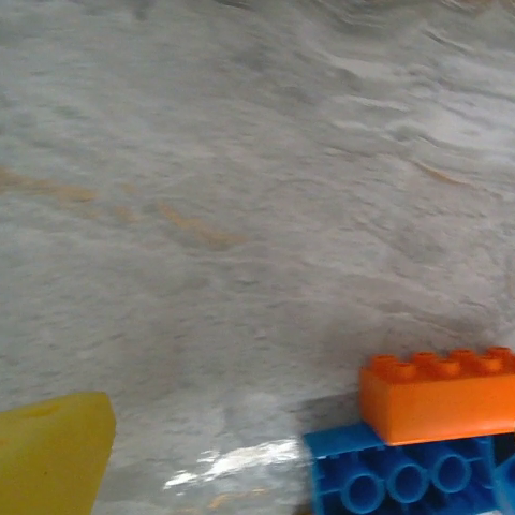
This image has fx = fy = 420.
Toward the blue lego at (x=390, y=477), the red-orange lego at (x=459, y=392) must move in the image in this vertical direction: down.
The correct sideways move for the gripper to avoid the blue lego at (x=390, y=477) is to the left.
The correct sideways move for the gripper to avoid the red-orange lego at (x=459, y=392) is to the left.
